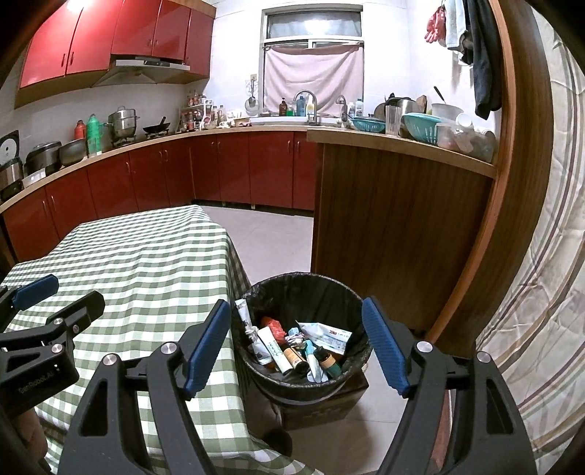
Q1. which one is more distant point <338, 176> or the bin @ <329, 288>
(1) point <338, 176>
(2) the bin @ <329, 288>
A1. 1

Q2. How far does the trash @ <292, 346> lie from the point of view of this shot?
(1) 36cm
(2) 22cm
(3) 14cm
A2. 1

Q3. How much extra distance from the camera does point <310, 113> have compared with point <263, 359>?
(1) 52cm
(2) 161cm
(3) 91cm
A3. 2

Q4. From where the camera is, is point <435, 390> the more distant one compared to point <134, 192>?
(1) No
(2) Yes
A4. 1

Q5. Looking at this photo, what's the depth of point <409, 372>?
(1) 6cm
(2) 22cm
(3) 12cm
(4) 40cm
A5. 1

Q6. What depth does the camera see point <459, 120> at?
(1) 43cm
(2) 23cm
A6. 1

